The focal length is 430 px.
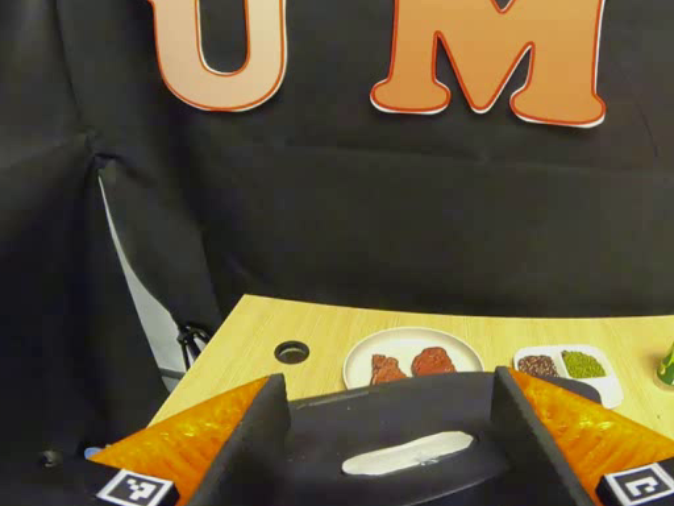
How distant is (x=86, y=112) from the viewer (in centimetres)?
71.6

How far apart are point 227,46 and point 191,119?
0.171 metres

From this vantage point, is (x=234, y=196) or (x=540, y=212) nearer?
(x=540, y=212)

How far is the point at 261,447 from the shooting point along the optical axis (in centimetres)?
11.9

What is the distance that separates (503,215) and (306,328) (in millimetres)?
389

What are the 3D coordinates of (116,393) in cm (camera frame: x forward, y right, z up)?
(93.5, -57.5, -42.5)

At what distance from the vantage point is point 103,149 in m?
0.776

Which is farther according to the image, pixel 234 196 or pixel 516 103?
pixel 234 196

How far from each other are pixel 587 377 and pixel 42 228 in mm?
977

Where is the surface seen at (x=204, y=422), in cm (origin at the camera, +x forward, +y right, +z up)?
(11.8, -4.2, -6.1)

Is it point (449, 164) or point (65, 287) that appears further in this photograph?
point (65, 287)

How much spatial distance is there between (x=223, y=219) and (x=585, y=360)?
708 millimetres

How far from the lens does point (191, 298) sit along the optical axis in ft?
3.398

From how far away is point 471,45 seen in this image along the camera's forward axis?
0.471m

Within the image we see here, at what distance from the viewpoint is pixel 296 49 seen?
55.3 centimetres

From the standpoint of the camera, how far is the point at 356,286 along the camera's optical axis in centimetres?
76.8

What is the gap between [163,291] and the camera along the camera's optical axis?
0.998 meters

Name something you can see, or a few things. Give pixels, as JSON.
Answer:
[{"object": "rice cooker", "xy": [391, 502]}]
